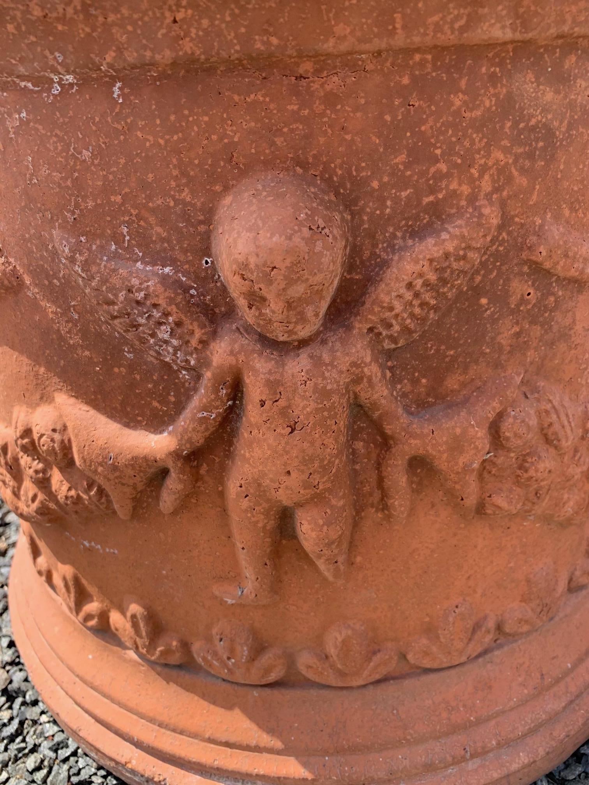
Which is at a greater distance from the camera, pixel [572, 568] or pixel [319, 123]?
pixel [572, 568]

What is the Euclidean distance between the putto figure at [297, 375] and pixel [57, 225]? (Unit: meters) Leave out the unit.
0.167

Give the depth of the putto figure at [297, 375] relative to the camera. (Unit: meters) Leave out the unit.
0.553

Range to pixel [57, 225]? (Unit: meters) Leave out the unit.
0.569

If I'm looking through this camera, how far away is pixel [103, 408]? (Unit: meters) Leave out the unit.
0.618

What's the as-the-crow-flies distance from pixel [572, 568] to pixel [319, 123]? (Unit: meters) Leave out the unit.
0.404

